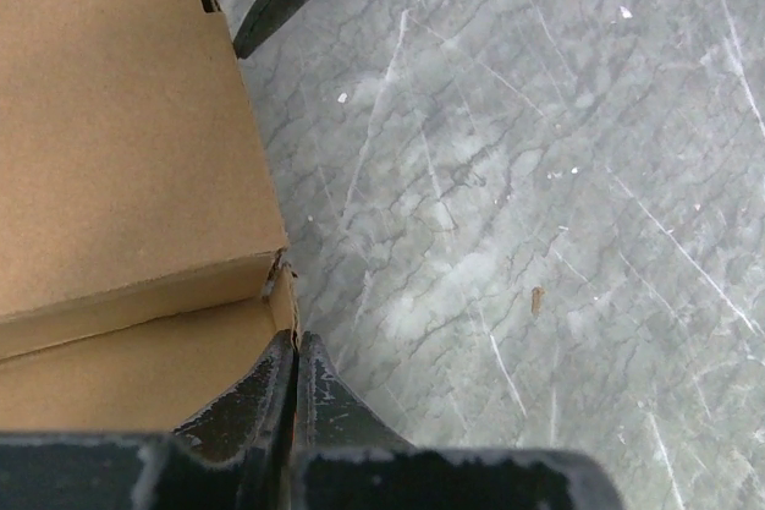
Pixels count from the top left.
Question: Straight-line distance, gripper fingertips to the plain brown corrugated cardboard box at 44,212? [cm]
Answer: 7.2 cm.

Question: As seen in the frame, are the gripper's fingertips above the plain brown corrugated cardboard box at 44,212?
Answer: No.

